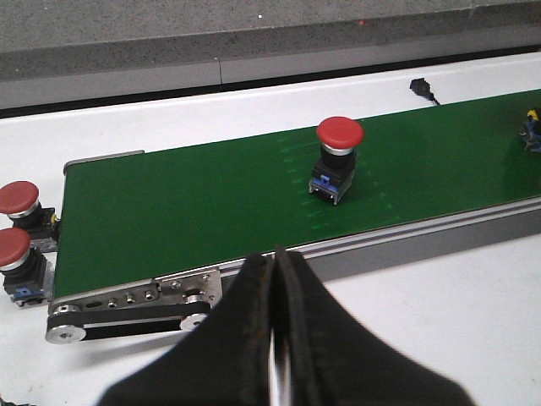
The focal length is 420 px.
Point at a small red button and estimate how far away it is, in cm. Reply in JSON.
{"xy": [341, 133], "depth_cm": 34.6}
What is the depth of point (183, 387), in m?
0.05
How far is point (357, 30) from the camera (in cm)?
59.8
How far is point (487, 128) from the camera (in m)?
0.47
